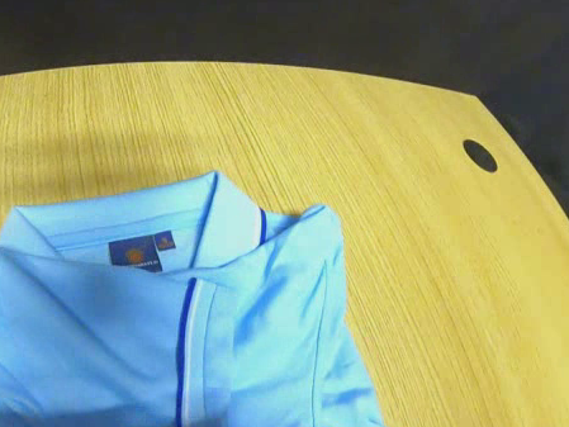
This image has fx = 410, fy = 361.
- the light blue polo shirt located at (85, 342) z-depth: 16.1 centimeters
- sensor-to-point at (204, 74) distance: 36.2 centimeters
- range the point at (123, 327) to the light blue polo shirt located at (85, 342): 2.0 centimeters
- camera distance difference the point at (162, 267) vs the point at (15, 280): 5.4 centimeters
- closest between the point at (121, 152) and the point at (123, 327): the point at (123, 327)
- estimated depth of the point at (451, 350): 25.3 centimeters
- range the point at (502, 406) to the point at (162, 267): 26.4 centimeters
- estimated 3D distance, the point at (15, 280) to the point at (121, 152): 14.2 centimeters
